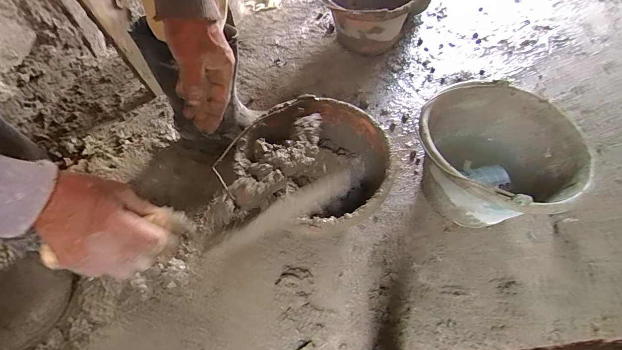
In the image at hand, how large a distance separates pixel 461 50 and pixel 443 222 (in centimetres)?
53.7

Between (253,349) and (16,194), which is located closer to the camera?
(16,194)

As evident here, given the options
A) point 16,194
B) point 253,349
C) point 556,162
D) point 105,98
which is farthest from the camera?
point 105,98

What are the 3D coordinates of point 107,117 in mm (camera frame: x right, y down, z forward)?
(-458, -129, 742)

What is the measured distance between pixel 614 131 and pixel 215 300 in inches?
36.21

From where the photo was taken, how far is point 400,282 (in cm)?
55.9

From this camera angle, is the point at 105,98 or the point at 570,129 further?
the point at 105,98

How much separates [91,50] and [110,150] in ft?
0.970

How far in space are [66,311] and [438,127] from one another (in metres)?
0.714

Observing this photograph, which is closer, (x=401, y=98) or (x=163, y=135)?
(x=163, y=135)

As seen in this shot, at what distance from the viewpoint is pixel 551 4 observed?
98.9cm

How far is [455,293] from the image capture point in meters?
0.551

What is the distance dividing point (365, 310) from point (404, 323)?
0.063m

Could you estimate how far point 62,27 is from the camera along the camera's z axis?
28.54 inches

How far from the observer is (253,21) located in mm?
949

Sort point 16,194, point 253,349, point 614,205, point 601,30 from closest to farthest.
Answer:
point 16,194
point 253,349
point 614,205
point 601,30

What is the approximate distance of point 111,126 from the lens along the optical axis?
727 mm

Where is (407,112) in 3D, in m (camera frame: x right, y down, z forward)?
(0.227, -0.146, 0.773)

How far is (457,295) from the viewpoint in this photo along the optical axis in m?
0.548

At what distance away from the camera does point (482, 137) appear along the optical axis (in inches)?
26.21

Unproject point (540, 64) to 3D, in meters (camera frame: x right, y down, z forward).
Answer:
(0.590, -0.284, 0.847)

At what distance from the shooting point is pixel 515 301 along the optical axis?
541 millimetres

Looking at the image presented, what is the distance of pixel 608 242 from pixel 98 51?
1.179 m
